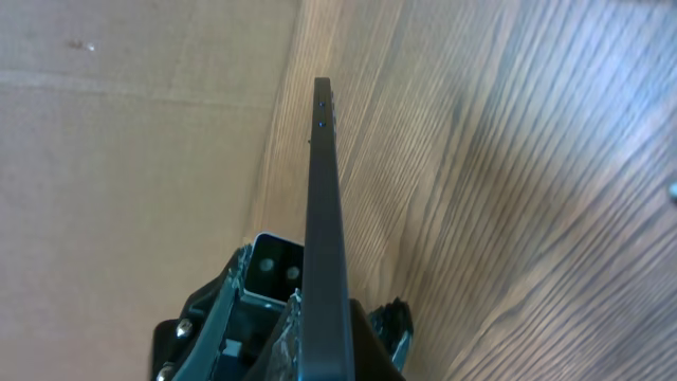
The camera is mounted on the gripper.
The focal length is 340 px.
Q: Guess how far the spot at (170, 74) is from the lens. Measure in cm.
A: 38.2cm
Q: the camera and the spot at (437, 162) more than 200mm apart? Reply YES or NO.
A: YES
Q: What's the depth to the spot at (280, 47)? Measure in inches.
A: 17.8in
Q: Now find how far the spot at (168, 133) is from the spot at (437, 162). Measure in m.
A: 0.316m
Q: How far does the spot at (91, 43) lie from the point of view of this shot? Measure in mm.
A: 322mm
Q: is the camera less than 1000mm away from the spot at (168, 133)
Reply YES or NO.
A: YES
